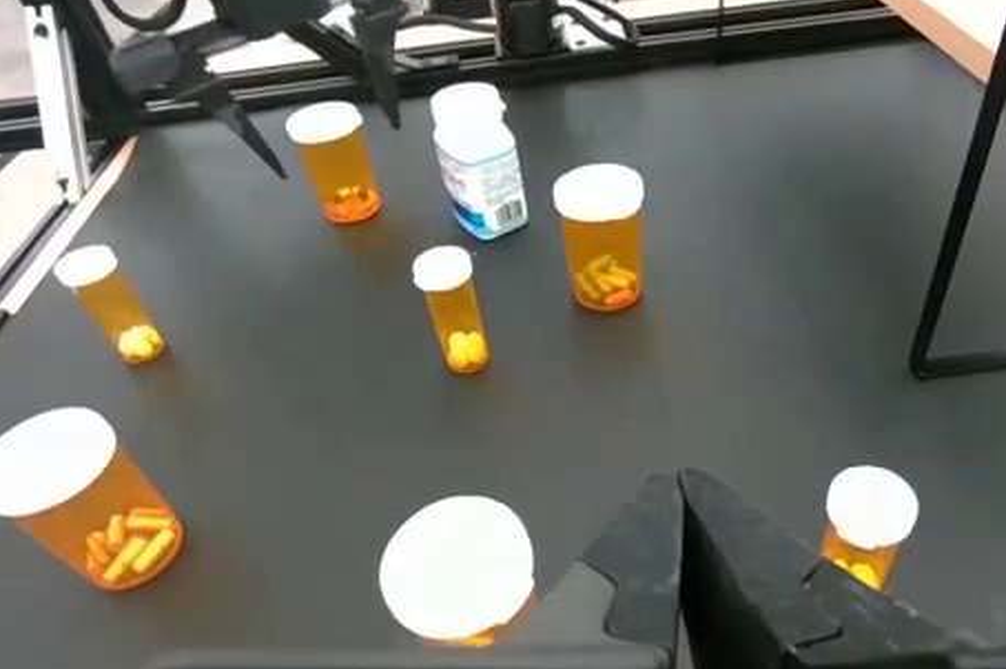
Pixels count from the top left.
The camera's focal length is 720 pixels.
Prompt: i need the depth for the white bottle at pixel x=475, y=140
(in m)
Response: About 0.414m from the camera.

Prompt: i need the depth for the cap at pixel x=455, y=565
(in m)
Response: About 0.216m from the camera.

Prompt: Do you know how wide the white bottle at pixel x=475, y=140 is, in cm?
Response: Something like 4.5cm.

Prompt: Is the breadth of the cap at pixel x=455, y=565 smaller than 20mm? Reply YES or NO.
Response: NO.

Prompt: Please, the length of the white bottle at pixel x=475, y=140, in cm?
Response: I'd say 9.0cm.

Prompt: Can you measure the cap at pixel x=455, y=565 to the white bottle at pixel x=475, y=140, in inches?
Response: Roughly 11.0in in a straight line.

